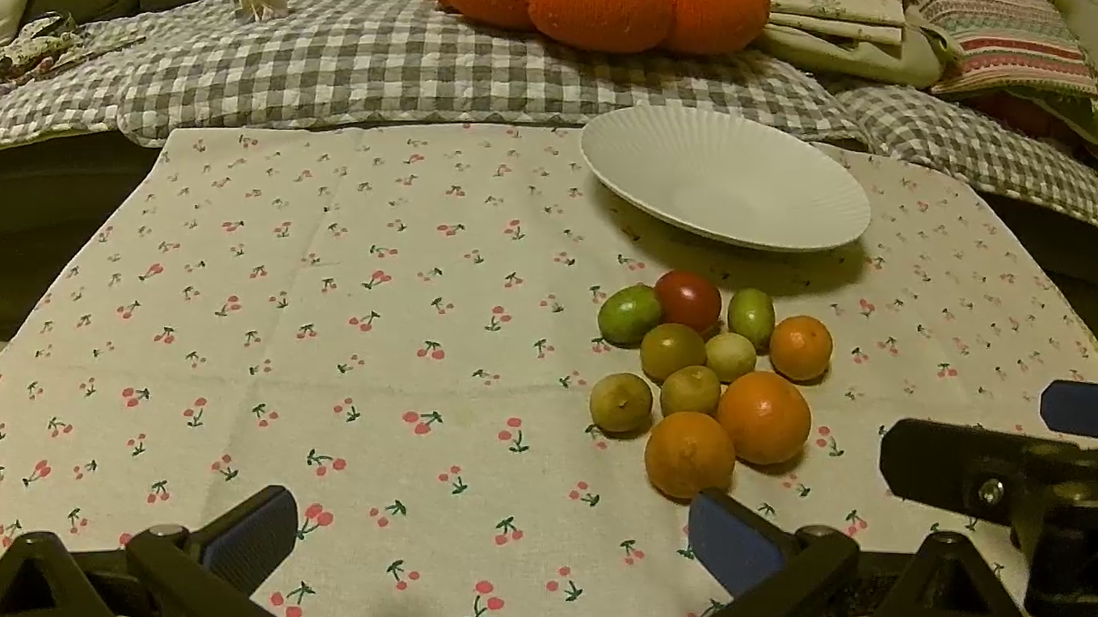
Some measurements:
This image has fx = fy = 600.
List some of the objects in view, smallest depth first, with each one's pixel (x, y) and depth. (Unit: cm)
orange fruit: [687, 454]; 21.8 cm
orange fruit: [767, 420]; 23.0 cm
green fruit: [620, 403]; 24.5 cm
green fruit: [697, 388]; 25.0 cm
green fruit: [667, 348]; 27.0 cm
orange fruit: [801, 347]; 27.2 cm
green fruit: [731, 355]; 27.4 cm
green fruit: [624, 317]; 28.8 cm
green fruit: [750, 314]; 29.1 cm
red tomato: [687, 299]; 29.3 cm
white plate: [722, 176]; 43.0 cm

